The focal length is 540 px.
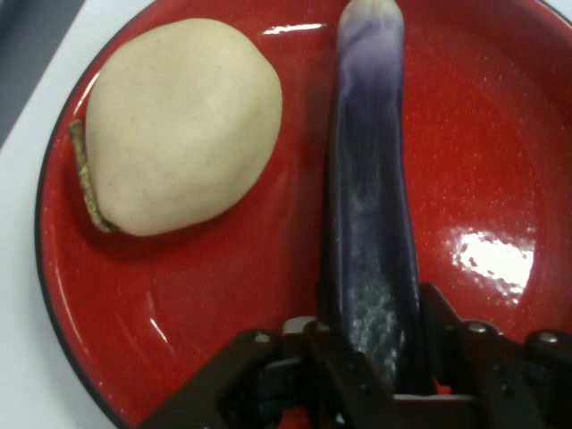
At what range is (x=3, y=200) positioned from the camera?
25.2 cm

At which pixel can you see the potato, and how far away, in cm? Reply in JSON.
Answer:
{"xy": [179, 135], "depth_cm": 19.1}

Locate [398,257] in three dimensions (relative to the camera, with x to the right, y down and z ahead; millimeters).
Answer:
(37, 15, 179)

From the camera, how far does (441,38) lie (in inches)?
10.34

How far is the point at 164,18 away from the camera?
0.24 meters

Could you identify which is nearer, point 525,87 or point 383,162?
point 383,162

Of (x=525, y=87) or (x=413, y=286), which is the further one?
(x=525, y=87)

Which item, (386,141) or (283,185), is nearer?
(386,141)

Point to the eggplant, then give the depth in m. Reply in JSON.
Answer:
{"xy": [368, 205], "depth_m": 0.186}

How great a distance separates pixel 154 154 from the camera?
0.19m

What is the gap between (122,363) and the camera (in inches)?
8.13

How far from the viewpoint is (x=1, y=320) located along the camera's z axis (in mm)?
233

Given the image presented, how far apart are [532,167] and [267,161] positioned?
0.12 meters

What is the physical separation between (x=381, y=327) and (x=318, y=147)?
107 mm

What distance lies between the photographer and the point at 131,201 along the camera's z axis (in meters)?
0.20

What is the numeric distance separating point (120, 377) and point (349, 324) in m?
0.09

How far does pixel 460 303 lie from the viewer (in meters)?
0.22

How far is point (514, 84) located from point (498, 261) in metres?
0.08

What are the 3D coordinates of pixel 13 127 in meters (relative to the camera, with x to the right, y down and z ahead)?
(-0.133, -0.042, 0.266)
